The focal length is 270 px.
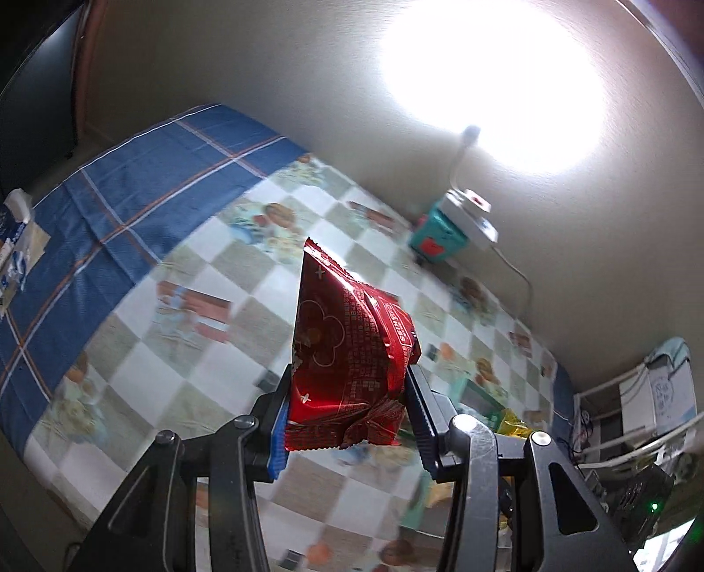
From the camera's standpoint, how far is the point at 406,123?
0.381 meters

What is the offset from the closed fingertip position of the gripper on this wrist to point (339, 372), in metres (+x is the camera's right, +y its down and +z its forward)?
(-0.004, -0.008, -0.030)

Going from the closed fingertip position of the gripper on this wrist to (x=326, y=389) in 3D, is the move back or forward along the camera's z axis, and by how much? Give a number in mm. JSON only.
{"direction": "back", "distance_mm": 33}

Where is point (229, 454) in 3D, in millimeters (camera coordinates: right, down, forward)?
(-33, 42, 60)

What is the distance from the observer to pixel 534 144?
30.8cm

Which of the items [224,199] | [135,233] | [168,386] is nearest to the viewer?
[168,386]

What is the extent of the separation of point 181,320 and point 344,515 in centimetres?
27.3

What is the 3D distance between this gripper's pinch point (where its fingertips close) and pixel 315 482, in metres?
0.186

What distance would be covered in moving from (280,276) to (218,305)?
87 millimetres

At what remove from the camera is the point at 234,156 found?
38.3cm

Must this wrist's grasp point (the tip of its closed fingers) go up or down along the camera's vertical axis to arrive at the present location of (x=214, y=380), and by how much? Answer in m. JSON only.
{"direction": "down", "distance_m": 0.043}

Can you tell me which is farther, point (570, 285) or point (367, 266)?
point (570, 285)

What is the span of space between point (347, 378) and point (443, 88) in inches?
17.73

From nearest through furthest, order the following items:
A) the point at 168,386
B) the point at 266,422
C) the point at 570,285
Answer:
the point at 266,422 < the point at 168,386 < the point at 570,285

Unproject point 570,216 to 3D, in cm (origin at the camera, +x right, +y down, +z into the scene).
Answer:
(40.6, -15.8, 35.7)

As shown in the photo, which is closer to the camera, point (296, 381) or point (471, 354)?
point (296, 381)

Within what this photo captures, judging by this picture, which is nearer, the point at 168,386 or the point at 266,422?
the point at 266,422

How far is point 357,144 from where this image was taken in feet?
1.442

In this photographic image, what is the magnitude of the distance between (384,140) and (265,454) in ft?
1.608

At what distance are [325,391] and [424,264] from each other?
41.7cm

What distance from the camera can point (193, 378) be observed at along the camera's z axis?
0.226 m

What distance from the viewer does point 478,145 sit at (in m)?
0.356

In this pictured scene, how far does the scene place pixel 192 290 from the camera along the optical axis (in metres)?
0.264

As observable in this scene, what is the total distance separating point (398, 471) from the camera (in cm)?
27.6

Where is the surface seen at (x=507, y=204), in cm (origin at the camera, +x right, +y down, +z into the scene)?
(28.3, -17.7, 40.6)

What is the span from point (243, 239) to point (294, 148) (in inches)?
10.25

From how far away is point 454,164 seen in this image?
0.373m
